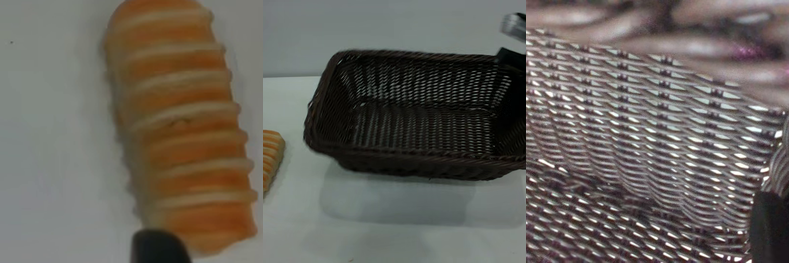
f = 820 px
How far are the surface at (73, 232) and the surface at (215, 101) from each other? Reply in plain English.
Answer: The distance from the surface at (73, 232) to the surface at (215, 101) is 10 centimetres.
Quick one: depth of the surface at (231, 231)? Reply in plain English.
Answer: The distance between the lens and the surface at (231, 231) is 43 centimetres.
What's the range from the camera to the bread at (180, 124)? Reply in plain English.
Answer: From the viewpoint of this photo, the bread at (180, 124) is 43 centimetres away.
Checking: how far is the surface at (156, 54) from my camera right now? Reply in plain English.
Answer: The camera depth at the surface at (156, 54) is 44 centimetres.
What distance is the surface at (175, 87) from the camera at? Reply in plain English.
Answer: Along the camera's viewing axis, the surface at (175, 87) is 44 centimetres out.
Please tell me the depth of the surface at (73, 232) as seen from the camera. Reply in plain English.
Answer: In this image, the depth of the surface at (73, 232) is roughly 45 centimetres.
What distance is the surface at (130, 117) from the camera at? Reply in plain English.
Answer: The estimated depth of the surface at (130, 117) from the camera is 44 centimetres.
